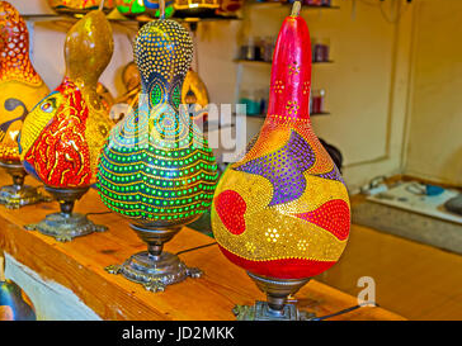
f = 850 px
> Guess how far the ornate metal base @ [155, 261] is from the lens. (Unit: centimetres)
108.0
> What's your best estimate of how long the ornate metal base @ [155, 261] is in centimetres?
11.9
